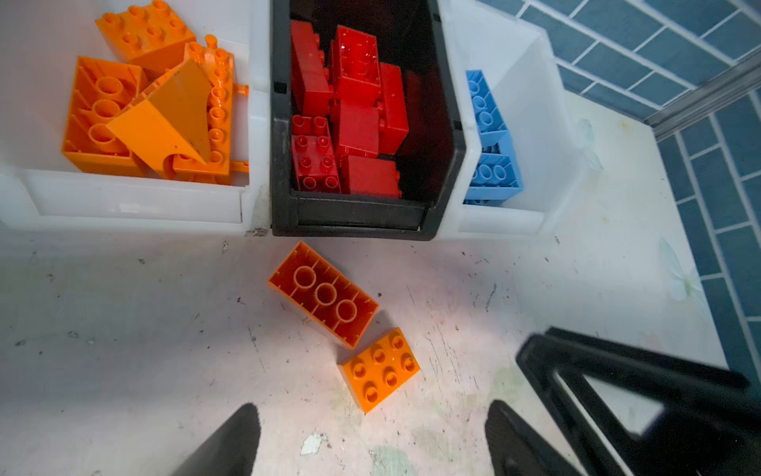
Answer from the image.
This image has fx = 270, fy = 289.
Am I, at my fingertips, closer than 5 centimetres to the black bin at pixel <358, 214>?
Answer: no
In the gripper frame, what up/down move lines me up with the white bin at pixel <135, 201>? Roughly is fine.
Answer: up: 5 centimetres
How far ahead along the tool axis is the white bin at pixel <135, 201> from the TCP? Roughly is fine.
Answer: 7 centimetres
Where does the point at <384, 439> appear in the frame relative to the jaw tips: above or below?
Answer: below
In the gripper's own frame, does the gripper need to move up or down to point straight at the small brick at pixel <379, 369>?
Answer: down
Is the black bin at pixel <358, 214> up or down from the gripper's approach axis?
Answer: up
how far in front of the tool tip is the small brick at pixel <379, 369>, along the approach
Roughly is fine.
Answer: 6 centimetres
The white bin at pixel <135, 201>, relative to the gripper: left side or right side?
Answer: left
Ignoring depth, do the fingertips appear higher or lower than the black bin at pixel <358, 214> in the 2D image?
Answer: lower
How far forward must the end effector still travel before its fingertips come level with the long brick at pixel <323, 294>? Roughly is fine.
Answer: 8 centimetres
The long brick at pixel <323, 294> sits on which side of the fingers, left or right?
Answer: left
